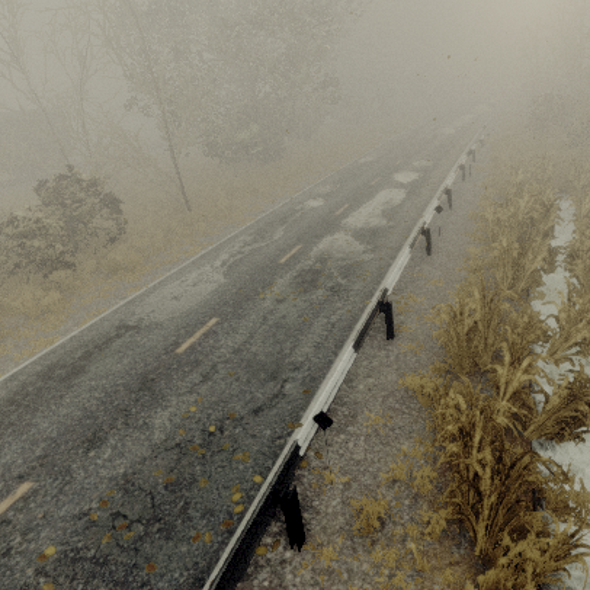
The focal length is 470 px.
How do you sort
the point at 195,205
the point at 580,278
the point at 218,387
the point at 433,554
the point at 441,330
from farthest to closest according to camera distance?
the point at 195,205 → the point at 580,278 → the point at 441,330 → the point at 218,387 → the point at 433,554

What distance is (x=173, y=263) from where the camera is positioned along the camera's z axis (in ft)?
56.4

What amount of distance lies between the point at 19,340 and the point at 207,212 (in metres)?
10.7

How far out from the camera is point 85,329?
1307 centimetres

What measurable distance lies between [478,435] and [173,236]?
54.7ft

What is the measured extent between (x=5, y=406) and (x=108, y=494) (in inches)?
160

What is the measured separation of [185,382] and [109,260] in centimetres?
858

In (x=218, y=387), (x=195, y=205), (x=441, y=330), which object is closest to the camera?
(x=218, y=387)

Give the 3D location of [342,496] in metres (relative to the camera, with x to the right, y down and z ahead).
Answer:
(0.73, 2.86, 7.13)

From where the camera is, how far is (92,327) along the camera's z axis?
13060 millimetres

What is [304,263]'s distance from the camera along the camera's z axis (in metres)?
14.6

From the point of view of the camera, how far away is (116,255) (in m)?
16.9

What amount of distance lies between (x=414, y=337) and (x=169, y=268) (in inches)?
381

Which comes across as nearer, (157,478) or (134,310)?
(157,478)

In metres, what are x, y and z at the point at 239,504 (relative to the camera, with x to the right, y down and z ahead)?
(-0.72, 2.88, 7.12)

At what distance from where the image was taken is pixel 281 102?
31.0 meters

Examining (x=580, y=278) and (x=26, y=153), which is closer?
(x=580, y=278)

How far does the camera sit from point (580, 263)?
10.4 m

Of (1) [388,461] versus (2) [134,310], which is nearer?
(1) [388,461]

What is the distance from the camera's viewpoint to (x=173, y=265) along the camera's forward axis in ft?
55.8
